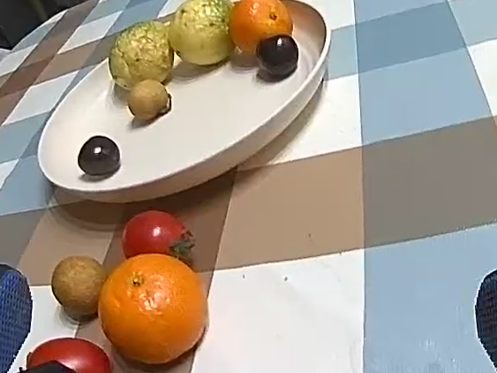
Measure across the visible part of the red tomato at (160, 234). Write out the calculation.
Real size ≈ 3.1 cm
Endpoints: (123, 233), (193, 236)
Size in the image = √((193 − 123)² + (236 − 233)²) = 70 px
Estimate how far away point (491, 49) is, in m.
0.275
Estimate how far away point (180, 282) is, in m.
0.189
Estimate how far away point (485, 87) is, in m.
0.253
